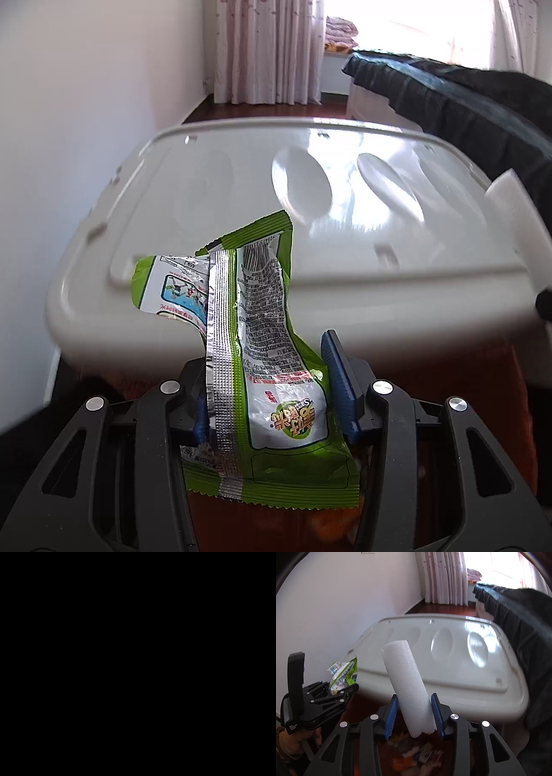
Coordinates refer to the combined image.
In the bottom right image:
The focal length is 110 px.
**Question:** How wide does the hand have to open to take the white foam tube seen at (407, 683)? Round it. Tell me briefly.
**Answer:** In reality, the white foam tube seen at (407, 683) is 0.03m wide.

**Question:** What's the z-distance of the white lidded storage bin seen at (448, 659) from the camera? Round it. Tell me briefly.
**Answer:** The camera sees the white lidded storage bin seen at (448, 659) at a depth of 0.28m.

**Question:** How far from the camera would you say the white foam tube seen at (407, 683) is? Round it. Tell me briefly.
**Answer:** The depth of the white foam tube seen at (407, 683) is 0.11m.

